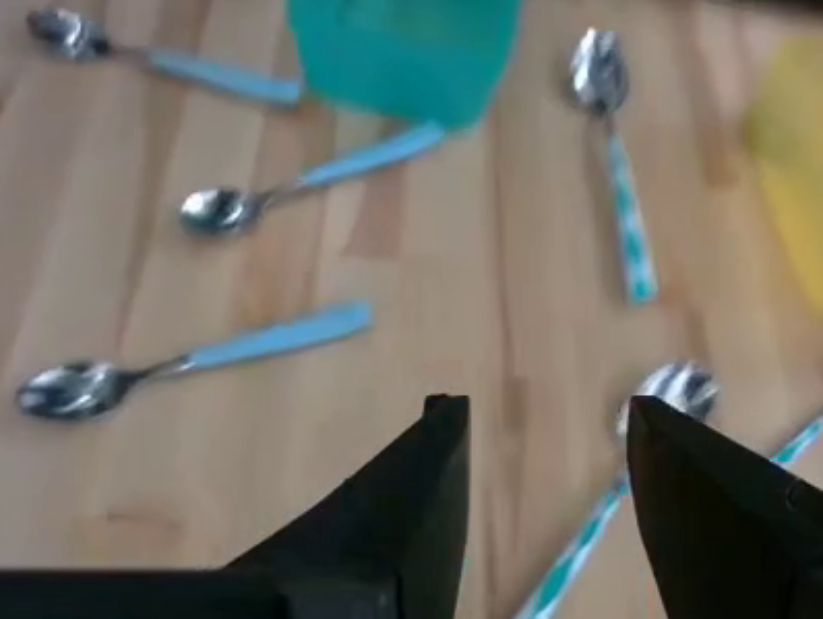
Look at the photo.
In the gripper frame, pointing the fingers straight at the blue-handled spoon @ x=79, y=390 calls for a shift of 196 millimetres left and 78 millimetres down.
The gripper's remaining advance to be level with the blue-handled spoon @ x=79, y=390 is 169 millimetres.
